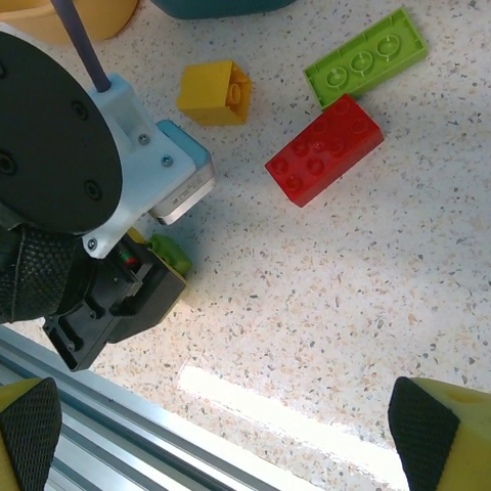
Prompt: Viewing this image upside down (turned, not mirrored), which side of the long green brick @ <391, 46> is the yellow brick @ <215, 89> on, right or left?
Response: right

Prompt: Slicing the image top to bottom at a point between the long green brick @ <391, 46> and the yellow brick @ <215, 89>, would the long green brick @ <391, 46> be in the right or left half?
Response: right

